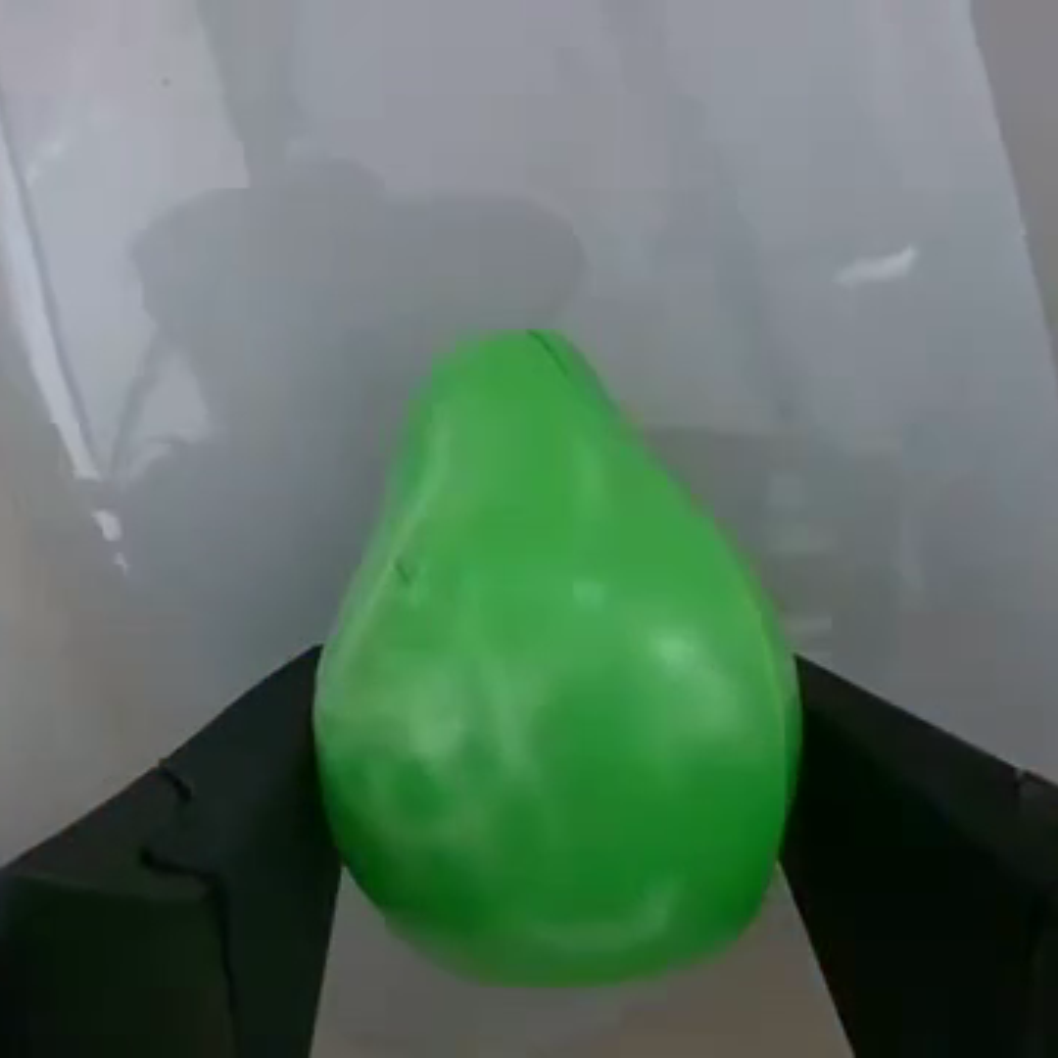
**distance from camera to the green pear-shaped fruit at [559, 695]? A rough figure will do. Don't use digits.**
seven centimetres

**Give me a length estimate for the green pear-shaped fruit at [559, 695]. A rough figure will do. Don't use digits.**
six centimetres

**Looking at the green pear-shaped fruit at [559, 695], how wide is it? A rough figure will do. Don't use digits.**
four centimetres

